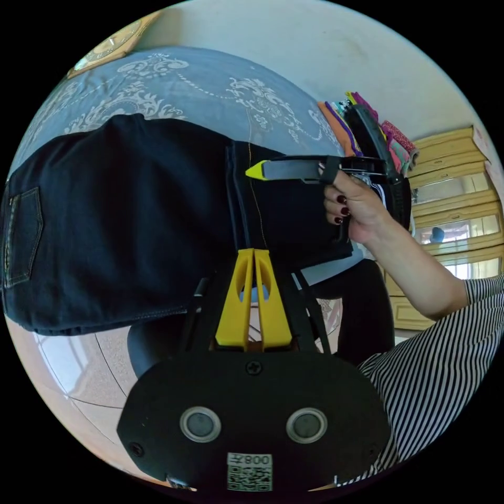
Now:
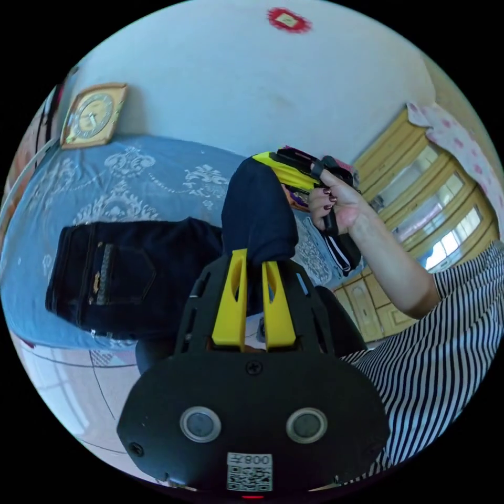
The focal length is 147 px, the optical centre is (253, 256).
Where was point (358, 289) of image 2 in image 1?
hidden
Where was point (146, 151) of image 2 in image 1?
[177, 57]
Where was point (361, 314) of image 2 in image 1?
hidden
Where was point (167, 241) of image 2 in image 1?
[197, 154]
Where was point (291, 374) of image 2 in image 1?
on the gripper
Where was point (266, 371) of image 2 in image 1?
on the gripper
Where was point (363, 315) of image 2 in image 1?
hidden
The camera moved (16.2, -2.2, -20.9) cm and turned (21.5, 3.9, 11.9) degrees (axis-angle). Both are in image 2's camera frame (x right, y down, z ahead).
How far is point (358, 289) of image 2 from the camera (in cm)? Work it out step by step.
In image 1: hidden, so can't triangulate
Depth by eye ≈ 207.1 cm
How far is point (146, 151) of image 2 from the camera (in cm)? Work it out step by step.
In image 1: (177, 57)
Lens distortion: too large to triangulate
Depth by eye ≈ 71.7 cm
